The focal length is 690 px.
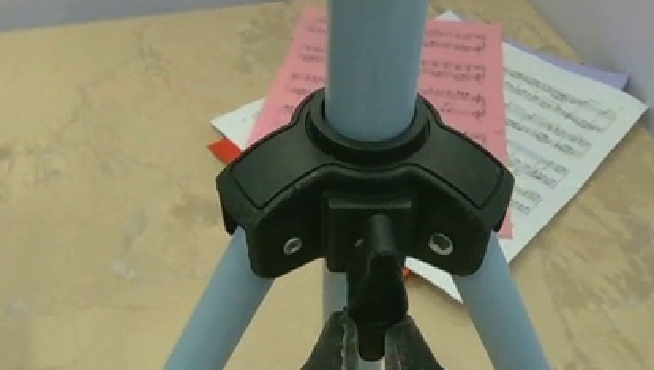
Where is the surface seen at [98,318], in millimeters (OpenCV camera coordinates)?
(-144, 85, 453)

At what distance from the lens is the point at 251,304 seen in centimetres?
15.7

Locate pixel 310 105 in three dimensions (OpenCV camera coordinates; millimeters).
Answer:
(-3, -17, 147)

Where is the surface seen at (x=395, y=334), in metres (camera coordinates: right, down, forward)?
(0.013, 0.028, 0.127)

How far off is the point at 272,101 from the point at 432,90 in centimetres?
14.5

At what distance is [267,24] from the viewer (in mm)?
700

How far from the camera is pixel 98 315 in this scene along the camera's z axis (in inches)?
17.89

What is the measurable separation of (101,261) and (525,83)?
39.8 cm

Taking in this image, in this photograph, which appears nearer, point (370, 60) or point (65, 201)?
point (370, 60)

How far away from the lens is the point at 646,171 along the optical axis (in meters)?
0.557

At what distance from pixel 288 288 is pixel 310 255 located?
32.5 cm

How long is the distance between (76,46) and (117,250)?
0.871 feet

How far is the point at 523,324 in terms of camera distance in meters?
0.159

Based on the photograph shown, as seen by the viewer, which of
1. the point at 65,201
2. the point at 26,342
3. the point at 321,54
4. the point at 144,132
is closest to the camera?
the point at 26,342

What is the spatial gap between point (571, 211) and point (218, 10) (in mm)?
412

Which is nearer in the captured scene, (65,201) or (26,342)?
(26,342)

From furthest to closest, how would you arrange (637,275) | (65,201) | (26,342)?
(65,201) → (637,275) → (26,342)

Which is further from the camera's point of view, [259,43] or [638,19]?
[259,43]

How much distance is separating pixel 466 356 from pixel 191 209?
226 millimetres

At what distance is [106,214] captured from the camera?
51.5 centimetres

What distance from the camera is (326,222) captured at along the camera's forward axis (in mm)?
142

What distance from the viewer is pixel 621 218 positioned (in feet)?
1.695

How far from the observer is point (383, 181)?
0.139 meters
